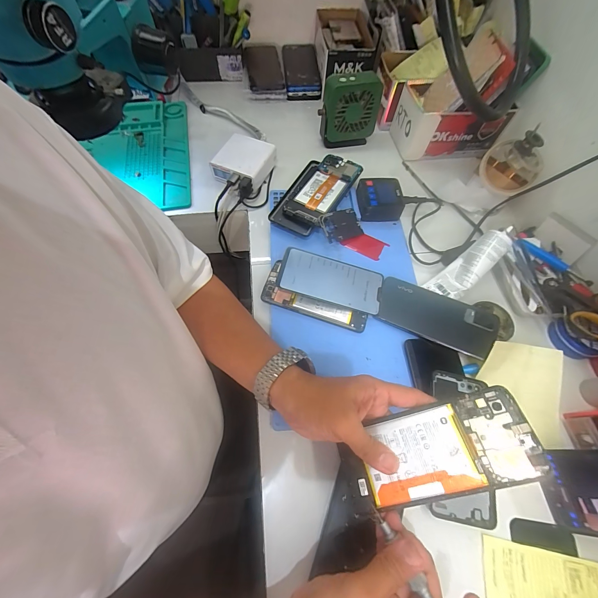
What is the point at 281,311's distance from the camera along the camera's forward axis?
394 mm

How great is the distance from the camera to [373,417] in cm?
28.2

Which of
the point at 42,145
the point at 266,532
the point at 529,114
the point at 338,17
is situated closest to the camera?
the point at 42,145

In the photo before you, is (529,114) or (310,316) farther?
(529,114)

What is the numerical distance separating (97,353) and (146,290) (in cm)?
7.0

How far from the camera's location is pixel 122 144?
1.794ft

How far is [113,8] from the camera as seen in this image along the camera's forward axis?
34.5 cm

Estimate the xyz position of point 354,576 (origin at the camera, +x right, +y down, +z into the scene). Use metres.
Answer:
(0.042, 0.208, 0.211)

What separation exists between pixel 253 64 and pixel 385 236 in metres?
0.583

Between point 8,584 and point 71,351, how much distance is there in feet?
0.432

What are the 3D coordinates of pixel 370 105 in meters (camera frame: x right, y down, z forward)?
(0.126, -0.341, 0.497)

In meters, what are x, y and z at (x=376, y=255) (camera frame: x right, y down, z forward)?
(0.122, -0.069, 0.442)

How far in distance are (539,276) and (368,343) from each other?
0.273m

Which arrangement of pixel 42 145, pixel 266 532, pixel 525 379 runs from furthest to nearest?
pixel 525 379 → pixel 266 532 → pixel 42 145

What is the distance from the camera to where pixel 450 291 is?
40.5cm

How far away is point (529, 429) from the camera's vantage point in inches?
9.31

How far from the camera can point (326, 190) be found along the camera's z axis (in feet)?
1.507

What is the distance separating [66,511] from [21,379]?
105mm

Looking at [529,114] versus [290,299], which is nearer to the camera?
[290,299]

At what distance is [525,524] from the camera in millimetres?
310

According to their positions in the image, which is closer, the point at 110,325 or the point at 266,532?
the point at 110,325

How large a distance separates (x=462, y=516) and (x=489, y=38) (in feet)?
2.118

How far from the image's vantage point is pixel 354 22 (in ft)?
2.114
